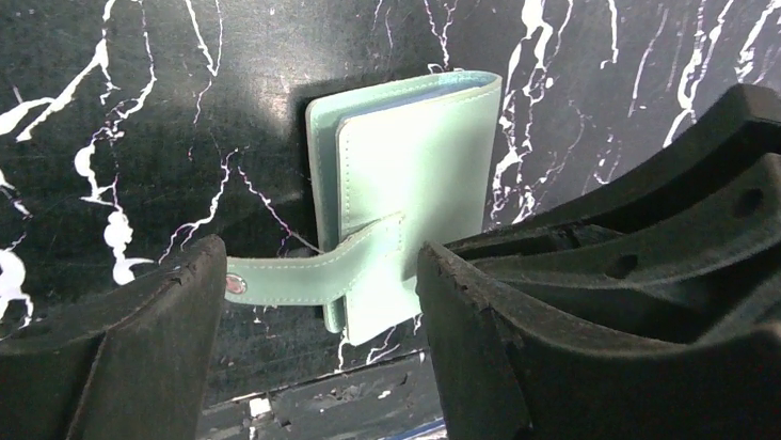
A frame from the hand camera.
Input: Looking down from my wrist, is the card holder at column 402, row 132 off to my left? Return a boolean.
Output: False
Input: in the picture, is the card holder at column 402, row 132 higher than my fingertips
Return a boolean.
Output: True
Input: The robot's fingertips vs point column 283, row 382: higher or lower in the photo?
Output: Higher
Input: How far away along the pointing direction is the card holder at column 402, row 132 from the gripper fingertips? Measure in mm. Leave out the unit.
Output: 42
